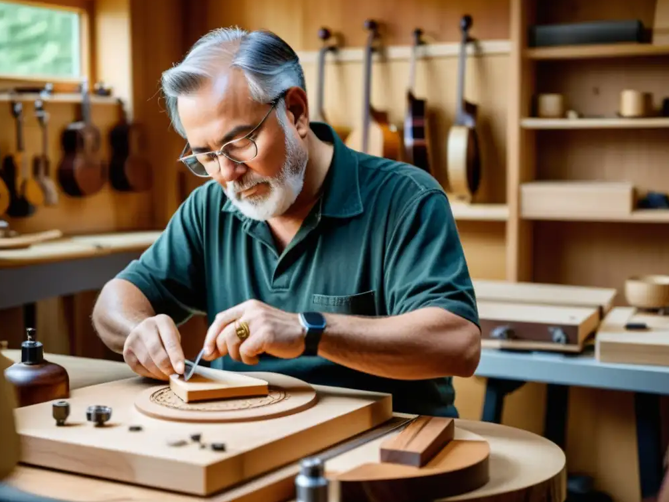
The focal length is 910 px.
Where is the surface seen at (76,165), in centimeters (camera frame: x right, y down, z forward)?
(-121, -40, 428)

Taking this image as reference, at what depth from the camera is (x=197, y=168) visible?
2120 millimetres

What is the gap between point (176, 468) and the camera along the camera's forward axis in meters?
1.16

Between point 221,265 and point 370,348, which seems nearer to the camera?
point 370,348

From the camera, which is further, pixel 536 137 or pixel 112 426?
pixel 536 137

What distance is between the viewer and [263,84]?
192cm

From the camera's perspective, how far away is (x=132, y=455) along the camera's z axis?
1205 mm

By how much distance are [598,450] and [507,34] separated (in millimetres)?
1804

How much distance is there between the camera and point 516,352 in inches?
119

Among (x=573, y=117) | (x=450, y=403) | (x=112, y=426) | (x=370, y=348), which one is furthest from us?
(x=573, y=117)

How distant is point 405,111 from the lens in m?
4.21

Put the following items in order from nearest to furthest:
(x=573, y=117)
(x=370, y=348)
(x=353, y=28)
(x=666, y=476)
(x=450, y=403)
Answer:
(x=666, y=476)
(x=370, y=348)
(x=450, y=403)
(x=573, y=117)
(x=353, y=28)

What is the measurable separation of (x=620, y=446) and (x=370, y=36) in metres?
2.06

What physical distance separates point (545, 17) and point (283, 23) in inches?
53.0

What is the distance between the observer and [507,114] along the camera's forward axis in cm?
400

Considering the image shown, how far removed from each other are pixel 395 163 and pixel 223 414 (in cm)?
93

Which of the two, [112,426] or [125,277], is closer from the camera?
[112,426]

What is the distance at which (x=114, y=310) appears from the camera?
204cm

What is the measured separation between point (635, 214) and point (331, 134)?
1741 mm

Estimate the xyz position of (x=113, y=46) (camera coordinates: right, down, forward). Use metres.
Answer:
(-1.11, -1.03, 4.61)

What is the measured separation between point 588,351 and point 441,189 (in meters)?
1.25

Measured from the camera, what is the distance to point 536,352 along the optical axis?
2998 mm

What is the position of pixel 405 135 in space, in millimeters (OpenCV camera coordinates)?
(311, -506, 4020)
